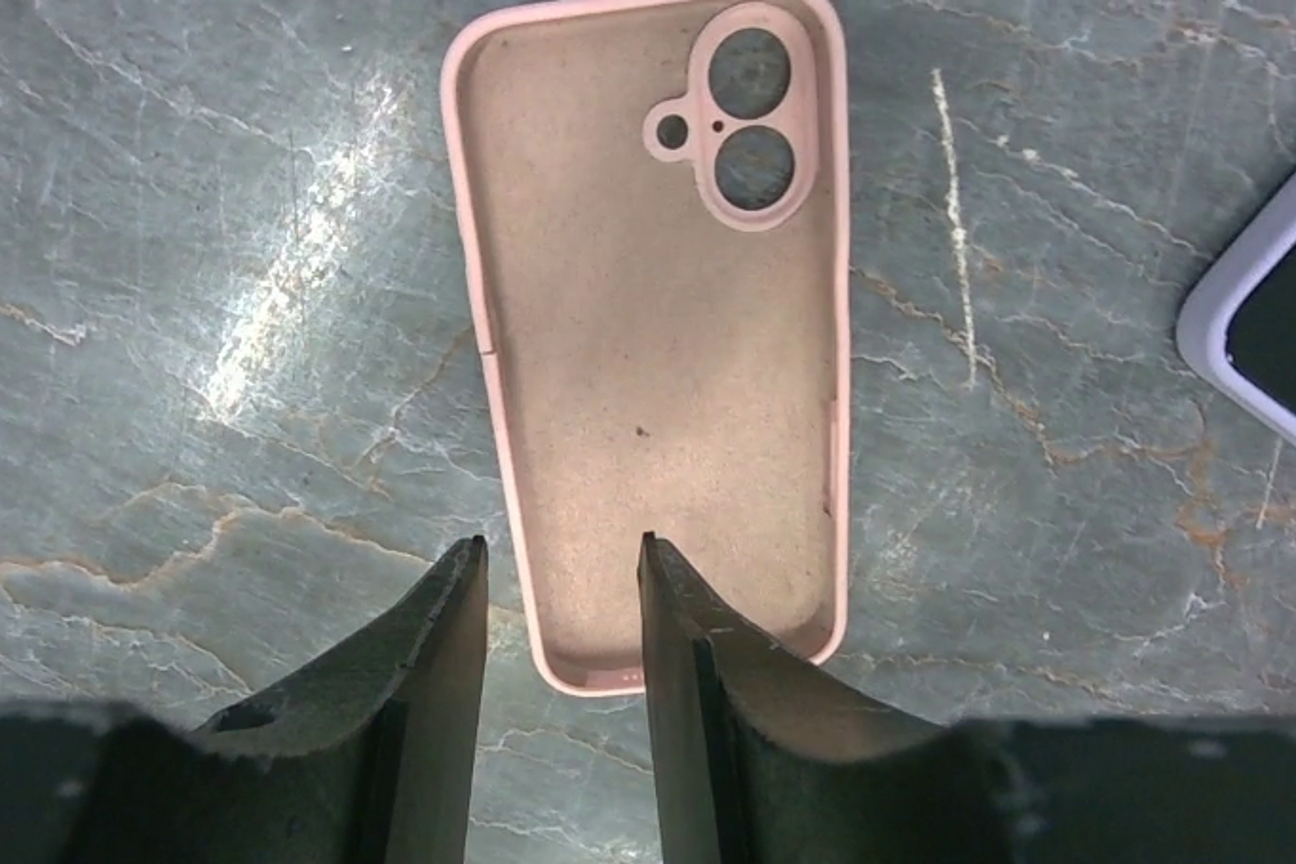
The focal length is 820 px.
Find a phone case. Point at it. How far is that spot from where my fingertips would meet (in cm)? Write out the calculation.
Where the fingertips would meet: at (563, 560), depth ≈ 14.9 cm
Phone case: at (658, 295), depth ≈ 17.6 cm
Forward = object depth − fingertip depth = 17.6 − 14.9 = 2.7 cm
Right of the fingertips ≈ 2.0 cm
Down from the fingertips ≈ -5.3 cm
Distance = √(forward² + right² + down²) = √(2.7² + 2.0² + (-5.3)²) = 6.3 cm
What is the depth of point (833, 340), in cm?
18.1
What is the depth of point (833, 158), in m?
0.17
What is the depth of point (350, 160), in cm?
16.5
